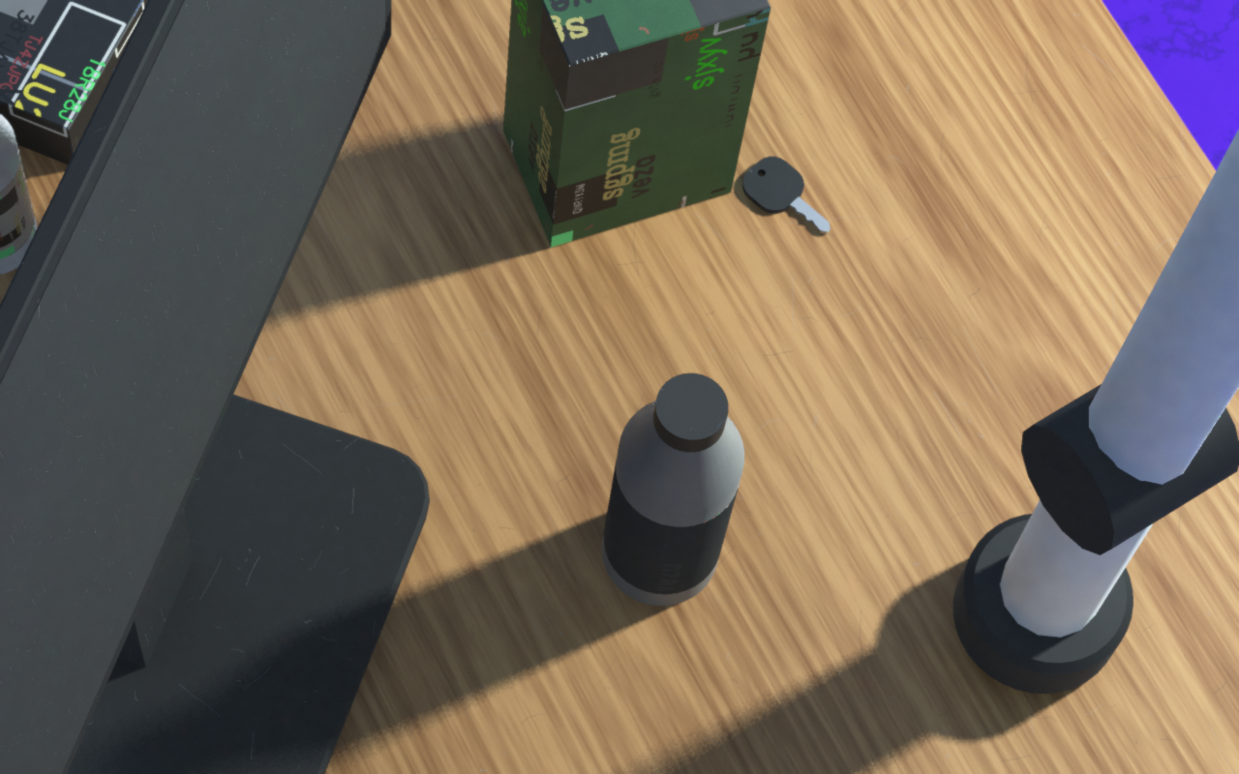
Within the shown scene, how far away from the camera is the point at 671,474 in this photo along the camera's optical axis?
3.918ft

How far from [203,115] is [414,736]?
1.216 ft

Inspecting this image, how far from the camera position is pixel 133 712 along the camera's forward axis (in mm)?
1262

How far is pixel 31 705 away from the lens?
104.6 centimetres

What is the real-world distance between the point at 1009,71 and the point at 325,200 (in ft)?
1.144

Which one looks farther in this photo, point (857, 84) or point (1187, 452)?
point (857, 84)

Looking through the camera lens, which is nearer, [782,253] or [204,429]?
[204,429]

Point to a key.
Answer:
[780,191]

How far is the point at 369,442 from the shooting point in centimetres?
132.3

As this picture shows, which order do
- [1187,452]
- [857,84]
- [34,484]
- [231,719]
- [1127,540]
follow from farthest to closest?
[857,84], [231,719], [1127,540], [1187,452], [34,484]

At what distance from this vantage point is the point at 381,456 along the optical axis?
1321 mm

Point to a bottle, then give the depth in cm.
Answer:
(673,492), 120.1 cm

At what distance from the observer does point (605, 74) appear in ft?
4.093

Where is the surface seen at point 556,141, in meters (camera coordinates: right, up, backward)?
(-0.029, 0.111, -1.300)

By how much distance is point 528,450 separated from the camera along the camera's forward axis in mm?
1338

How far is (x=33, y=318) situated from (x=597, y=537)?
0.477m

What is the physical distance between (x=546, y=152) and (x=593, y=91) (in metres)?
0.075

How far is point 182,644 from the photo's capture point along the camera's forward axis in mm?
1276

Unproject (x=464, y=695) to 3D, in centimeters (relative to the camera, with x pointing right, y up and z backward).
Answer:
(-6.9, -13.8, -128.6)
